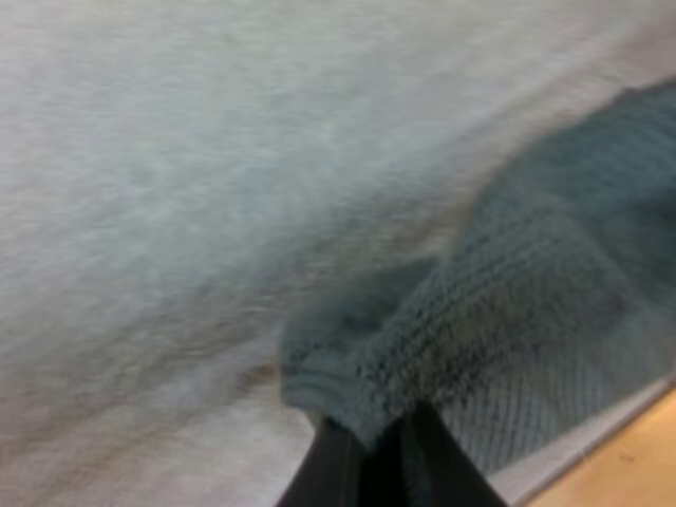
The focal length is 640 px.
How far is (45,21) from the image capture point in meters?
0.320

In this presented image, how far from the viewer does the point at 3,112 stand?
31.5 centimetres

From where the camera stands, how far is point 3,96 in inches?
12.38

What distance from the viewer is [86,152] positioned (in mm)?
322

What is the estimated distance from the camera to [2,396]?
12.44 inches

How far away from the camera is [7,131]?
0.315 meters

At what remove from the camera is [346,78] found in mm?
349
